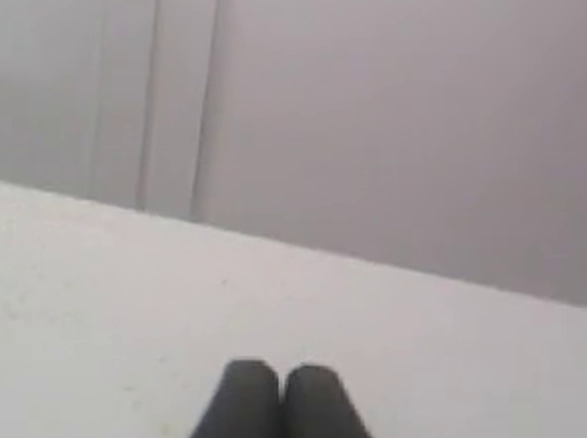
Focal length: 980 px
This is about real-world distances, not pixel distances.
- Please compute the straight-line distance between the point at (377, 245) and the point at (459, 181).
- ~0.122 m
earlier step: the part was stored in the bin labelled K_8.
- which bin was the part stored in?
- it was stored in bin K_8.
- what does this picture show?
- a dark two-fingered gripper points over a bare white surface with a few small marks, with a plain greyish wall or panel behind it.
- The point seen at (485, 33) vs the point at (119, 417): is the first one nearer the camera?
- No
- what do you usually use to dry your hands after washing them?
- a towel
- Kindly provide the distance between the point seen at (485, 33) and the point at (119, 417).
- ~0.669 m
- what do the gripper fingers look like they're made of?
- they look like dark rubber or plastic.
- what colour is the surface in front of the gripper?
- white or off-white
